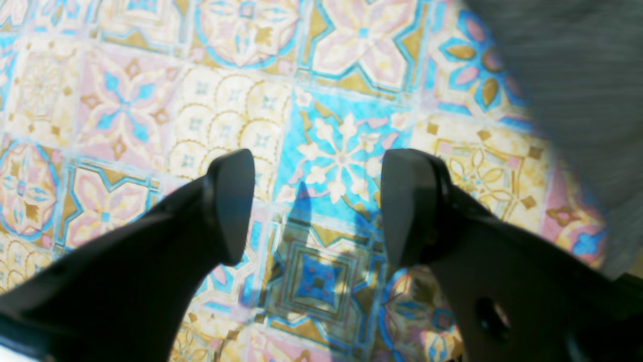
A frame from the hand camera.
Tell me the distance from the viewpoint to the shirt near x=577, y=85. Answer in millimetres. 179
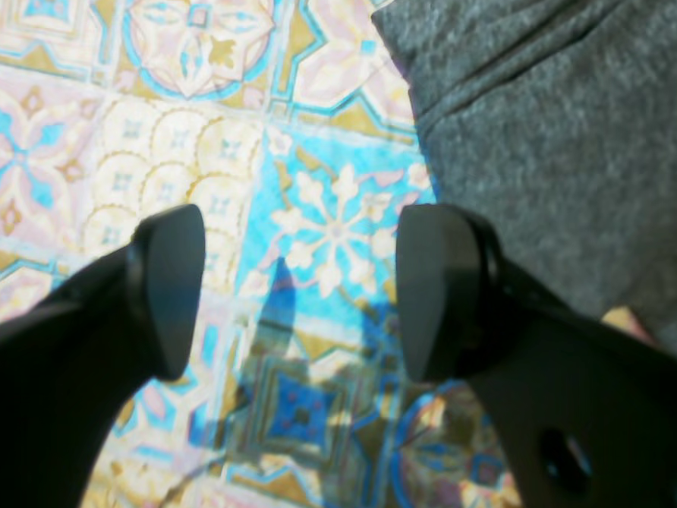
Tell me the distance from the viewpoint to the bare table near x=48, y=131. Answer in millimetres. 224
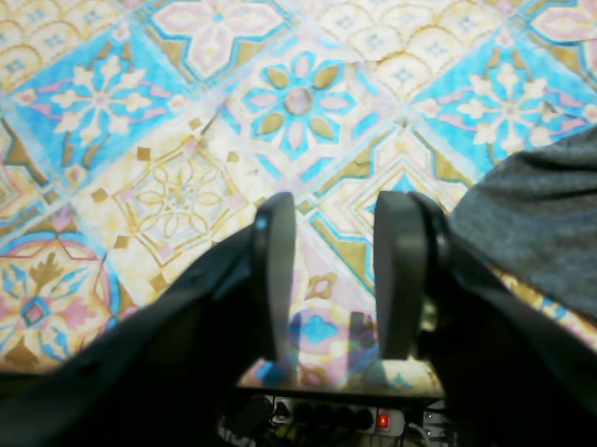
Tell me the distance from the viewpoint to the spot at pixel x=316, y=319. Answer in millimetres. 202
